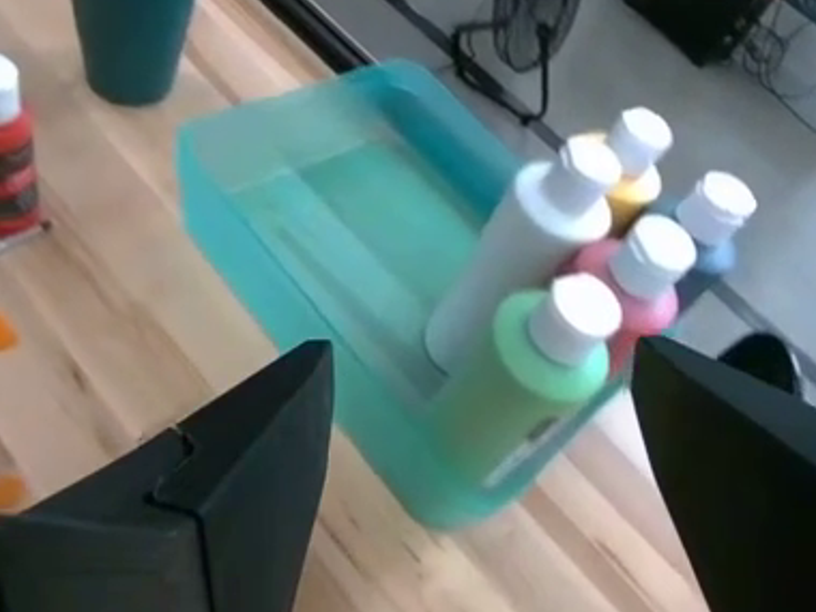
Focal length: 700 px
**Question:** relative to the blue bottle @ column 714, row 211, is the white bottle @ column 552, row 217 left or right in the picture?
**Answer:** Left.

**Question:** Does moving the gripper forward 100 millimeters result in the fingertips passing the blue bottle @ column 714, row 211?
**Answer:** No.

